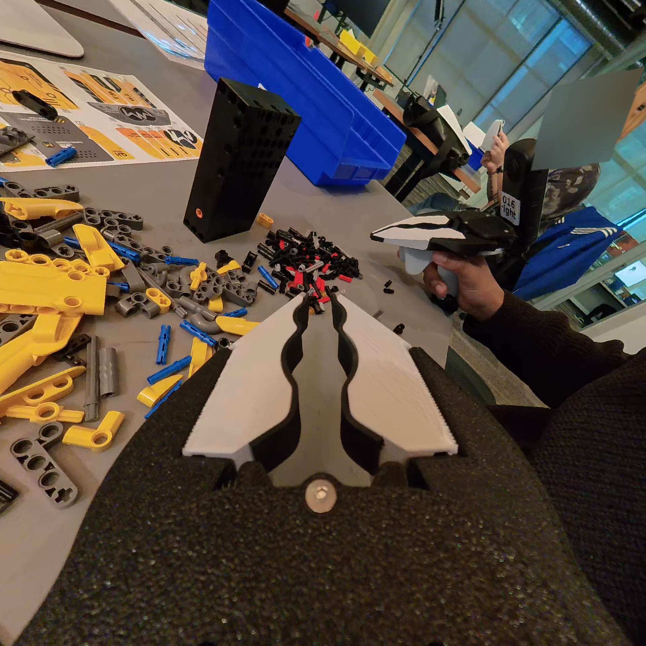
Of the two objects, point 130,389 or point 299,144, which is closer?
point 130,389

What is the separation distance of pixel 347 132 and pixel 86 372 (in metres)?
0.362

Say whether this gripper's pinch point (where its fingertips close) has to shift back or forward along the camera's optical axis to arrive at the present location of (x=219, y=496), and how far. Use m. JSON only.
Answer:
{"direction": "back", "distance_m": 0.101}

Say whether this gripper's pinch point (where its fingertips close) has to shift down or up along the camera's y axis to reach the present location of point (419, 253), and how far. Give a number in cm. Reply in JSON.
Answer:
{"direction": "up", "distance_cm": 7.1}

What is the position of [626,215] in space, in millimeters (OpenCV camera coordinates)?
(5487, -1951, 4903)

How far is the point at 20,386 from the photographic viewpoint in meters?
0.114

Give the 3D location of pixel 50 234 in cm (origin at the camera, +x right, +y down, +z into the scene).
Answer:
(-14.3, -4.6, 14.2)

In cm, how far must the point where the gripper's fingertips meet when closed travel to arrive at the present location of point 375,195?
46.4

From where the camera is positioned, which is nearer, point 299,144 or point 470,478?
point 470,478

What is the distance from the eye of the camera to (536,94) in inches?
195.48

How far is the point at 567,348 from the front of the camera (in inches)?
13.18

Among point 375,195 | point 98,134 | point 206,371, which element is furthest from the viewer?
point 375,195

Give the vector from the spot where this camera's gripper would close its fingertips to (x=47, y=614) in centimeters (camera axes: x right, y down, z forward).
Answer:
(-4.2, 5.9, -11.1)

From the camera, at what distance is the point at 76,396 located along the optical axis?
0.123 meters

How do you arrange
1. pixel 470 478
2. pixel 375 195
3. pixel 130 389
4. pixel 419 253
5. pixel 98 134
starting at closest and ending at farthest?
1. pixel 470 478
2. pixel 130 389
3. pixel 98 134
4. pixel 419 253
5. pixel 375 195

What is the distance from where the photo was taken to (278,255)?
0.831 feet

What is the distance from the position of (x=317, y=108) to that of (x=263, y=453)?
41.5cm

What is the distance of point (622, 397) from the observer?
0.215 metres

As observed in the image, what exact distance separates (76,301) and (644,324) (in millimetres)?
3290

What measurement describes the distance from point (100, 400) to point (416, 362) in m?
0.142

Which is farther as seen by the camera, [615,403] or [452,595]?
[615,403]

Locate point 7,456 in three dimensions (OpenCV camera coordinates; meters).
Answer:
(-0.119, 0.051, 0.103)

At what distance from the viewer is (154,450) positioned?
0.063 meters

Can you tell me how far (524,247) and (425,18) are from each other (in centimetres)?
733.9

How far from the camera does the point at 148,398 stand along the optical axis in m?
0.132

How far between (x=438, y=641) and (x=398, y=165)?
4.725 m

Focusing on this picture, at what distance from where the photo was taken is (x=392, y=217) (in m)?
0.514
